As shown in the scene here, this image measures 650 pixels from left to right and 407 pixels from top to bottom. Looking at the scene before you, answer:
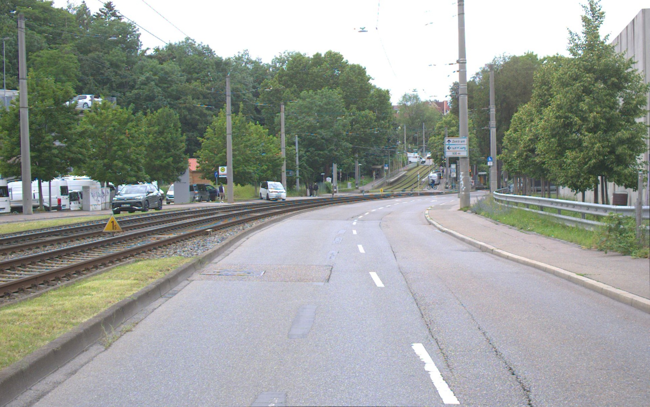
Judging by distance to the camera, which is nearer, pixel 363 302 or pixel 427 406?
pixel 427 406

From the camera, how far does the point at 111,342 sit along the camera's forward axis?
1109cm

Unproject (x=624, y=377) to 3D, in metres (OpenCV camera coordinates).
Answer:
(2.48, 1.45, 9.53)

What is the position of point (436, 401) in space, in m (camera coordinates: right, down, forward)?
(0.81, 1.44, 8.34)

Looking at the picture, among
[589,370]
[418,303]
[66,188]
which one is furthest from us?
[66,188]

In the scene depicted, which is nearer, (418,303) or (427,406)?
(427,406)

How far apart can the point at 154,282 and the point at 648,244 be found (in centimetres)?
1143

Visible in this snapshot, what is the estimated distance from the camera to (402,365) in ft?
32.9

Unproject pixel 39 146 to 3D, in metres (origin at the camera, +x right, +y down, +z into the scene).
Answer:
(-15.84, -2.91, 64.76)

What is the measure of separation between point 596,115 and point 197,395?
95.2 feet

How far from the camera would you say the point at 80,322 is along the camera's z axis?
11378 millimetres

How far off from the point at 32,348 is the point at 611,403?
4.66 metres

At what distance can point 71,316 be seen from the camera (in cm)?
1177

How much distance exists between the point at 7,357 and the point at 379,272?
11861 millimetres

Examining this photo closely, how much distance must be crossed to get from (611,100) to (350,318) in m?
24.7

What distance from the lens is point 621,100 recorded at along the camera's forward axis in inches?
1418

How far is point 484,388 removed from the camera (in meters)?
8.91

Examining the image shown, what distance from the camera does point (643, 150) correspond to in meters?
36.0

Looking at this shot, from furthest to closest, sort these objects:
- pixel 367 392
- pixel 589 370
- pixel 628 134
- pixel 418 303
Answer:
pixel 628 134 > pixel 418 303 > pixel 589 370 > pixel 367 392

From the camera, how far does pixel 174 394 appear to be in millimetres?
8573

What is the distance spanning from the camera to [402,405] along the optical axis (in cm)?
816

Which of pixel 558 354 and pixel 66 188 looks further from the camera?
pixel 66 188

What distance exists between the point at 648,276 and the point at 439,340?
7.65 m
